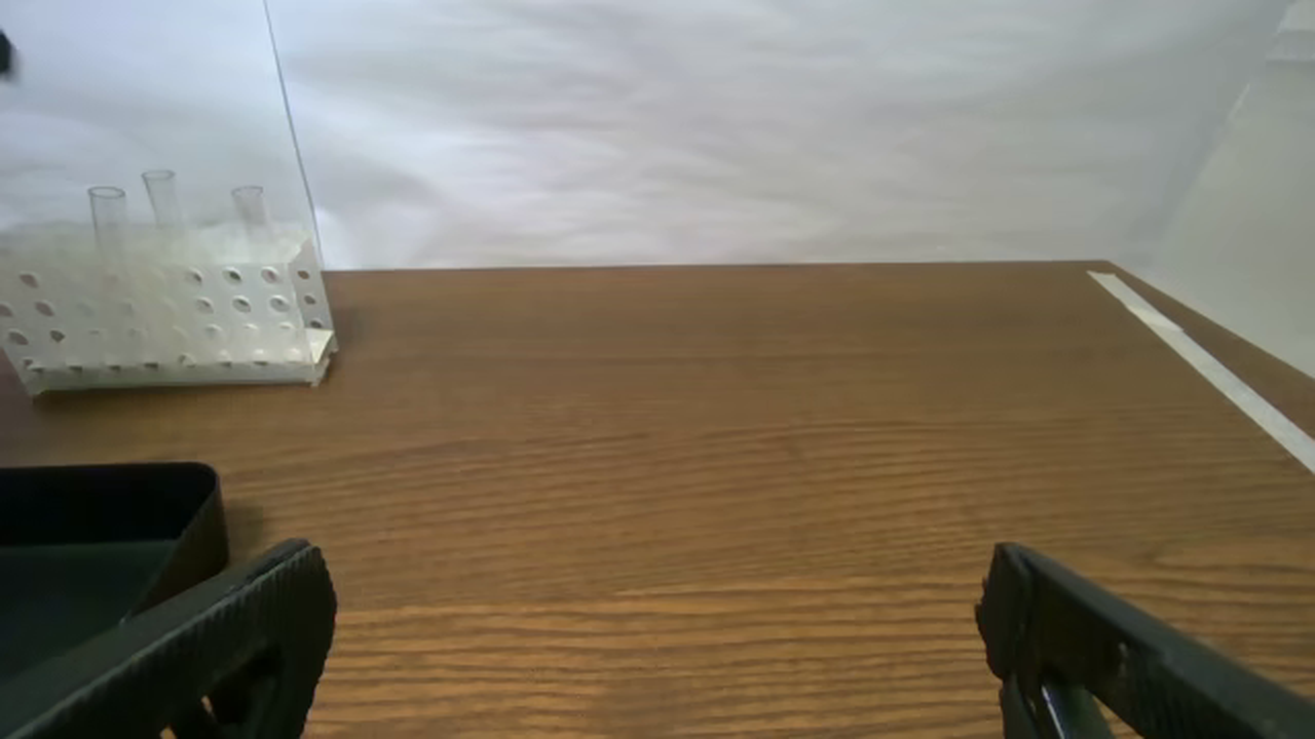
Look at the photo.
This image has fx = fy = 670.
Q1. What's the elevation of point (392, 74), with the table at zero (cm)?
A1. Its height is 16.4 centimetres.

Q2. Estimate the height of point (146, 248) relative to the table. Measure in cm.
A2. It's 9.0 centimetres up.

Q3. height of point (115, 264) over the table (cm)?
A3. It's 8.7 centimetres up.

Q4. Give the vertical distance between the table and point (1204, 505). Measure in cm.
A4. It's 0.0 centimetres up.

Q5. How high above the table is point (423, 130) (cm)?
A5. It's 12.1 centimetres up.

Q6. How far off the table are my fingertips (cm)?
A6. The drop is 17.3 centimetres.

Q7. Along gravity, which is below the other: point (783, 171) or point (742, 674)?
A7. It's point (742, 674).

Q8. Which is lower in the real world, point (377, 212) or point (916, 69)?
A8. It's point (377, 212).

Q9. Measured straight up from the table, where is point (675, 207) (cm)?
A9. Its height is 5.6 centimetres.

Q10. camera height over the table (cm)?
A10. It's 25.0 centimetres up.

